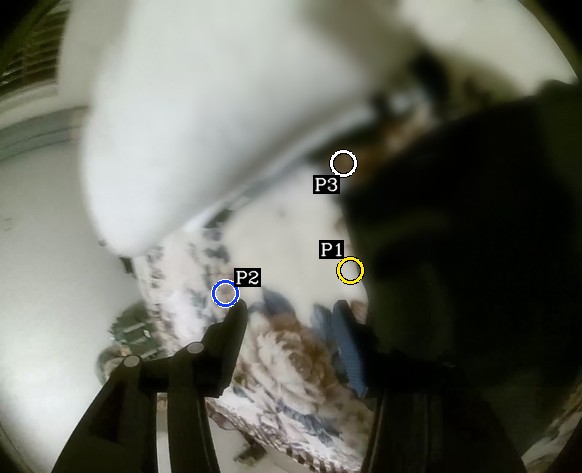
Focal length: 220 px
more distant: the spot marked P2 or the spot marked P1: spot marked P2
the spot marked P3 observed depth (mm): 174
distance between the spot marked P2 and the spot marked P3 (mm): 272
